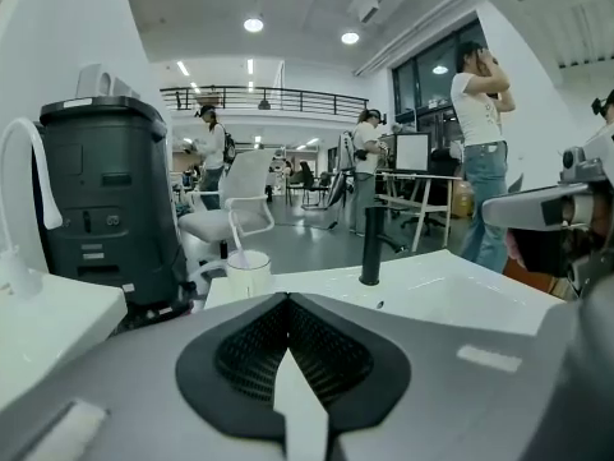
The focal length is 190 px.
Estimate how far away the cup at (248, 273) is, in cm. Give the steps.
Actual span ~ 6.8 cm
Endpoints: (227, 275), (270, 273)
Apparent span = sqrt((270 - 227)**2 + (275 - 273)**2) = 43 px
Depth = focal length * actual span / apparent span = 190 * 6.8 / 43 = 30.0 cm
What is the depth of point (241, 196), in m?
1.253
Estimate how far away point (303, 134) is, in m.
5.871
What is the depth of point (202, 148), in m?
2.117
